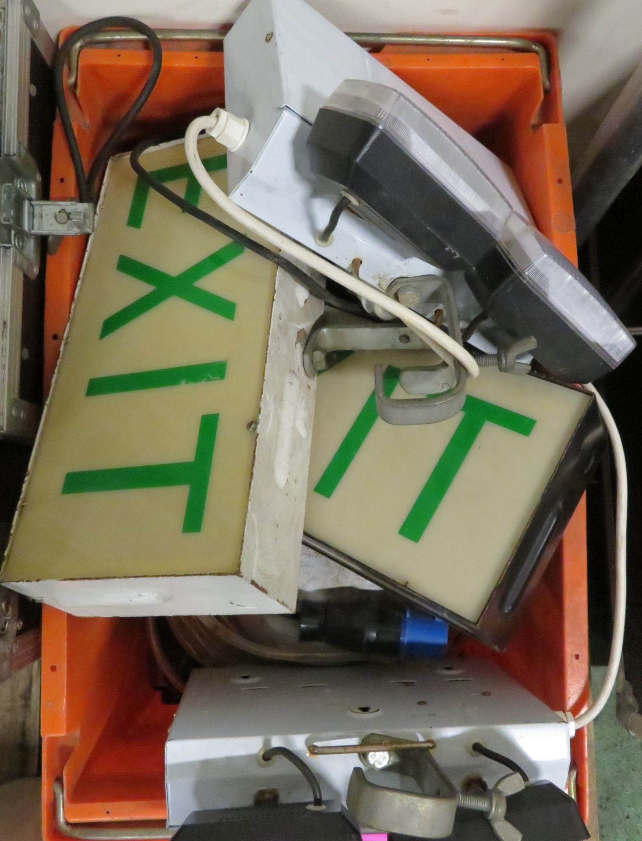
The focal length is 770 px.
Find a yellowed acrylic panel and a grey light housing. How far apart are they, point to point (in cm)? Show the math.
Yellowed acrylic panel: at (150, 411), depth ≈ 58.7 cm
Grey light housing: at (464, 225), depth ≈ 54.2 cm
Difference in the image plane ≈ 26.5 cm
Depth difference = 58.7 − 54.2 = 4.5 cm
Straight-line distance = √(difference in the image plane² + depth difference²) = √(26.5² + 4.5²) = 26.9 cm
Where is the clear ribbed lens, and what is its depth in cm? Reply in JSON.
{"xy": [426, 146], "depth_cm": 52.0}
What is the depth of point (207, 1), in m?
0.637
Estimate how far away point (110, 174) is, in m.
0.684
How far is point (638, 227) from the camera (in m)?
0.866
